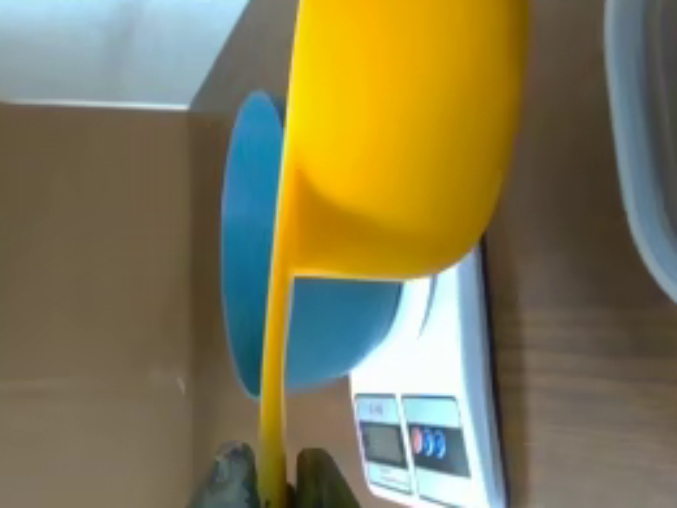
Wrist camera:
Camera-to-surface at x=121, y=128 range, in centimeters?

Looking through the camera, the surface at x=121, y=128 is about 128 cm away.

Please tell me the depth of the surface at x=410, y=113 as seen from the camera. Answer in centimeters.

Relative to the camera, the surface at x=410, y=113 sits at a depth of 11 cm.

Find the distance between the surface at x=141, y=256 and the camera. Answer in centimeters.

The surface at x=141, y=256 is at a depth of 126 cm.

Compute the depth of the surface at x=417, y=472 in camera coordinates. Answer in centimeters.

The surface at x=417, y=472 is at a depth of 47 cm.

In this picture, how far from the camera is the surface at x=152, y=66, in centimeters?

The depth at the surface at x=152, y=66 is 113 cm.

